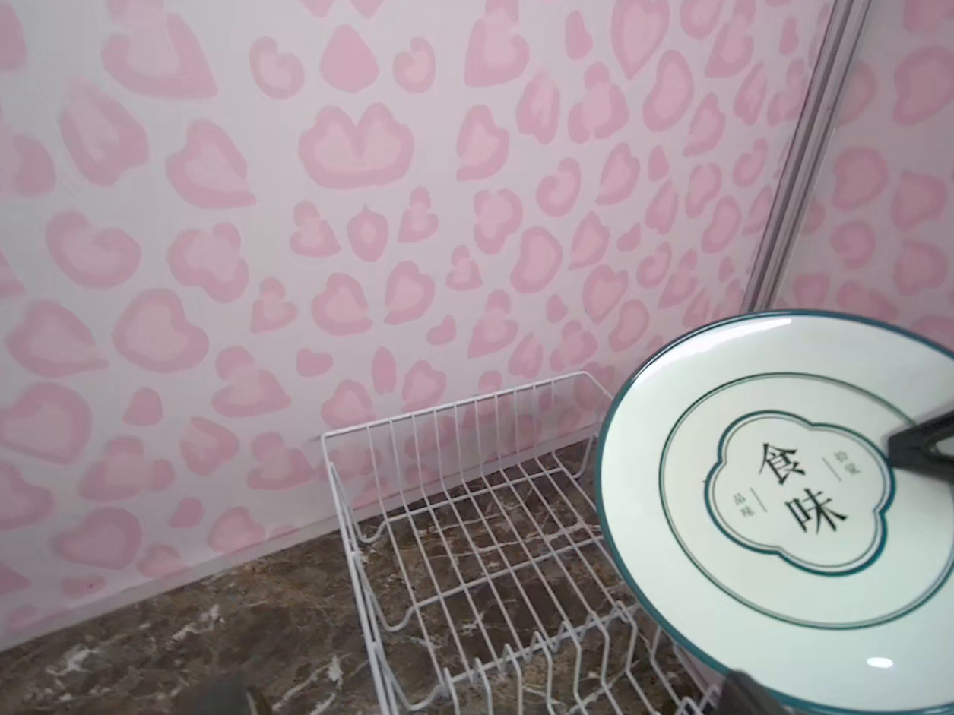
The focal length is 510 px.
In terms of horizontal position, does the gripper sit left of the large round plate at (x=890, y=591)? Answer: Yep.
If you use the dish rack at (x=546, y=702) as a reference, is the large round plate at (x=890, y=591) on the left or the right in the photo? Answer: Right.
Toward the large round plate at (x=890, y=591), does the dish rack at (x=546, y=702) need to move up or down in the image? Answer: Up.
Which way does the large round plate at (x=890, y=591) need to move relative to the camera to reach the dish rack at (x=546, y=702), farther or closer? Answer: Farther.
